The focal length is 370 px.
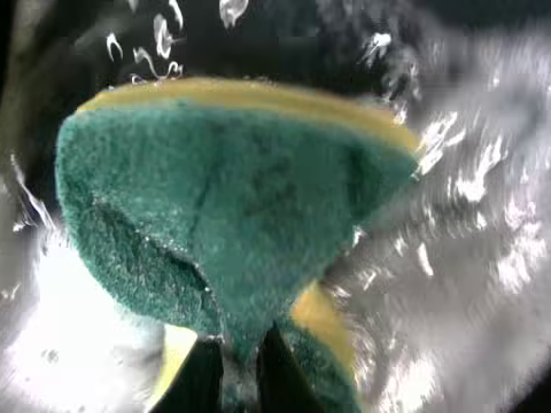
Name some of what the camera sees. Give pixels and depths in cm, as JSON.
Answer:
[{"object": "basin", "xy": [496, 230], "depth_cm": 10.8}]

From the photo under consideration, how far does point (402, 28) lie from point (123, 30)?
0.195 feet

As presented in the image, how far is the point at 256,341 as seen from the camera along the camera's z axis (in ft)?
0.257

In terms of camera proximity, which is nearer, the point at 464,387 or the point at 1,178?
the point at 1,178

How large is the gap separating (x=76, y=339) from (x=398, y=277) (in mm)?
96

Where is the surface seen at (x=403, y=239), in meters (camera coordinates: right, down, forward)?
(0.033, 0.009, 0.100)

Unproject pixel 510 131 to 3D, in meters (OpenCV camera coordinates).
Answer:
(0.059, -0.019, 0.098)

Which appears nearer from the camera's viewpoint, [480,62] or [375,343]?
[480,62]

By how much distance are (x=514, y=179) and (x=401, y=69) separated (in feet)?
0.152

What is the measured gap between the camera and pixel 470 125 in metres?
0.095

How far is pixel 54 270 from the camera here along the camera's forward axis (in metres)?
0.097

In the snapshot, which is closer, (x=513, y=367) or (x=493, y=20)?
(x=493, y=20)

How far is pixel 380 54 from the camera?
83 millimetres

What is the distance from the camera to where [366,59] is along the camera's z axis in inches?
3.26

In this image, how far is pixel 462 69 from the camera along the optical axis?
88mm

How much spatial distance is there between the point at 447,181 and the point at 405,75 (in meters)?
0.029

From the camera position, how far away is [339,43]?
8.1cm

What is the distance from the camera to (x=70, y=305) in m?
0.103
